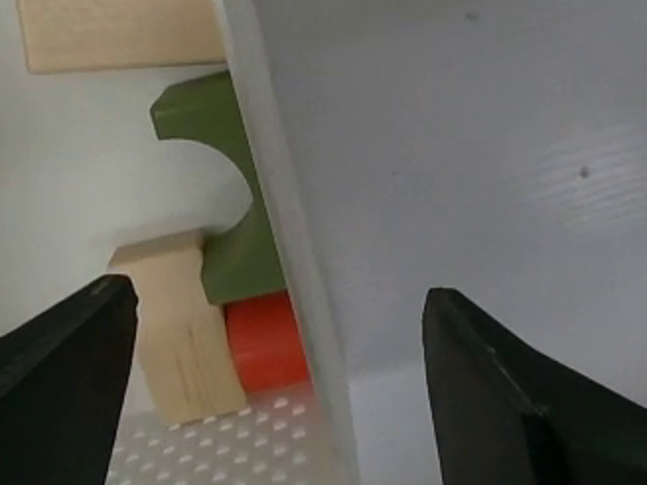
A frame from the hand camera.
To drop the pale tan wooden block at (119, 10) out of the shot soonest, which way should the camera pan, left or right?
Answer: Right.
A horizontal line sweeps up the photo from the bottom edge. Which of the dark green arch block at (198, 109) or the pale tan wooden block at (119, 10) does it touch first?
Answer: The dark green arch block.
